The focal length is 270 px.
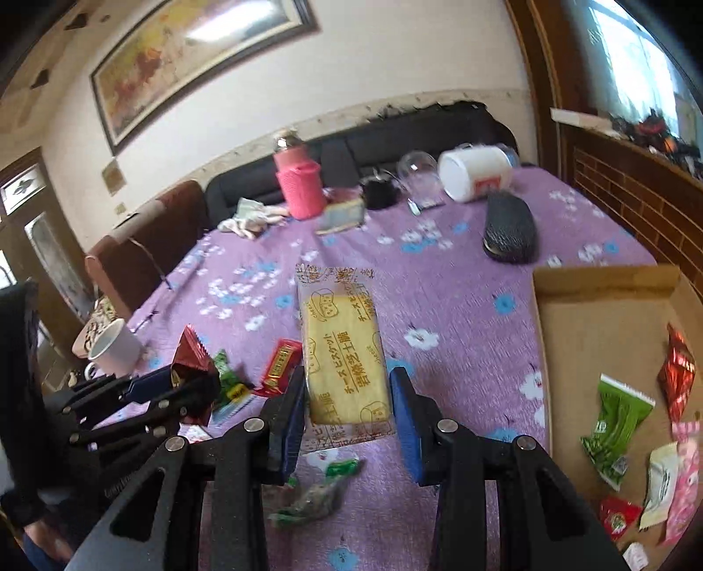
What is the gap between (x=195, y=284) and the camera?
0.45 m

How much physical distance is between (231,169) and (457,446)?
1.89 meters

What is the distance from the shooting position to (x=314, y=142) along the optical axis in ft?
4.32

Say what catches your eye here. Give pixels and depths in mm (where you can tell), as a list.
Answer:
- box (606, 316)
- yellow biscuit packet (343, 352): 120 mm

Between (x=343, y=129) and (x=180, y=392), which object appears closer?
(x=180, y=392)

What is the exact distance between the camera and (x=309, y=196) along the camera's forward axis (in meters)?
0.50

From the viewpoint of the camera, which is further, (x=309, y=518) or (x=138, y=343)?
(x=138, y=343)

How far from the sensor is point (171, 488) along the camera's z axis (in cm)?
4.6

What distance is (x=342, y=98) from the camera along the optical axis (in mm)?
1245

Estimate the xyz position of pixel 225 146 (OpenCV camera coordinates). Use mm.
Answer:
(-820, -1054, 1466)

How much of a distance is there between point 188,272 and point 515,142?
163.4cm

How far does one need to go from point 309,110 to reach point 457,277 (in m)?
1.57

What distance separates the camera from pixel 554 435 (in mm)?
121

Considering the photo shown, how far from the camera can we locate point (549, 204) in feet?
1.05

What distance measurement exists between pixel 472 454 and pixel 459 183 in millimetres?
412

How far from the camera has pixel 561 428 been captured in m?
0.12

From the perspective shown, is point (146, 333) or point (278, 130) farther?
point (278, 130)

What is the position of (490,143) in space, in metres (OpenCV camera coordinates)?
(0.743, -0.825, 1.074)
